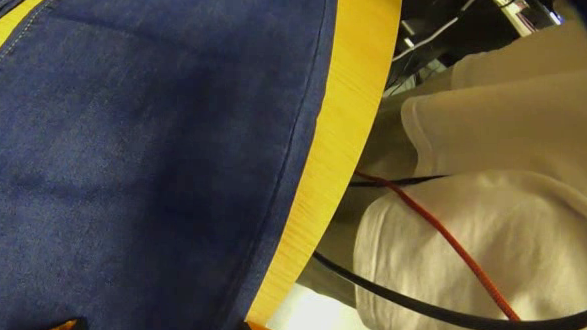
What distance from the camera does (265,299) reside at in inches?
5.01

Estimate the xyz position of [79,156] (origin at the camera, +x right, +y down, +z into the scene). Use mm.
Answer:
(-87, -6, 111)

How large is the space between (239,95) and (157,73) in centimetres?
4.1

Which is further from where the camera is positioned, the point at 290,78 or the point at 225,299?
the point at 290,78

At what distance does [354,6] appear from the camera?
23.1 centimetres

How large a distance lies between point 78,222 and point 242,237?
69 millimetres

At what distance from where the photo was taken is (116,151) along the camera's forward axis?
0.12 metres

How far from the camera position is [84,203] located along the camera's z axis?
10.6 centimetres

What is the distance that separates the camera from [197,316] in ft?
0.37

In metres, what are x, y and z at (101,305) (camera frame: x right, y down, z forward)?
(-0.071, 0.063, 0.096)

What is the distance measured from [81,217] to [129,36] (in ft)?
0.36

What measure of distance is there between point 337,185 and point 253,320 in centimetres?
8.1

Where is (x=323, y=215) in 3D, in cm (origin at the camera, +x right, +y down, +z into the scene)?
(1.5, 2.6, 15.0)

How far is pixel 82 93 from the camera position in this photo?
0.12 metres

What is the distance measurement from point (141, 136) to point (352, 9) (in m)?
0.20

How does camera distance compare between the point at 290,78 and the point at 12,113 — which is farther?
the point at 290,78

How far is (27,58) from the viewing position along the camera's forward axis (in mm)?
114

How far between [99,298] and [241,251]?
63 millimetres

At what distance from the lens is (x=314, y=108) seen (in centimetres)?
16.8

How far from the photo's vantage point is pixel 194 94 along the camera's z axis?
14.3 centimetres
